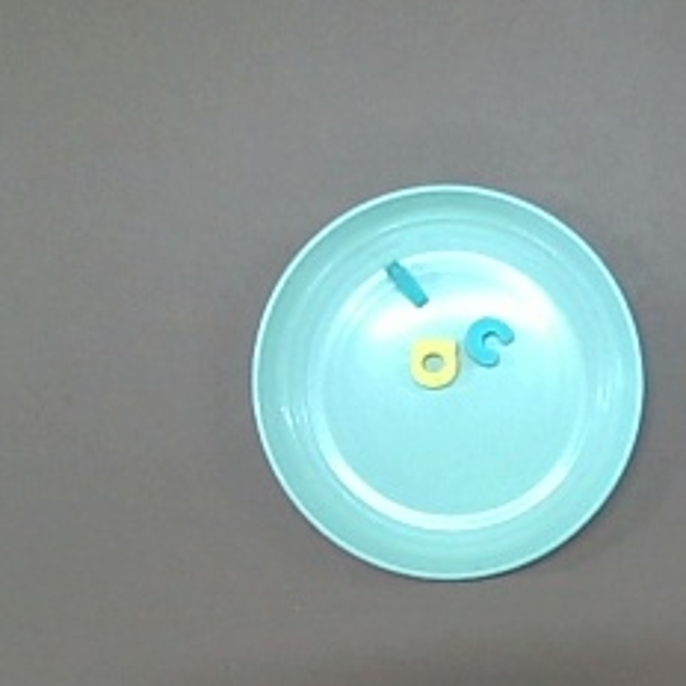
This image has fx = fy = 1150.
Prompt: How wide does the green plate at (433, 477) measure? I need it in m.
Response: My estimate is 0.197 m.

Prompt: Give me the depth of the green plate at (433, 477). I need it in m.
Response: Depth: 0.598 m.

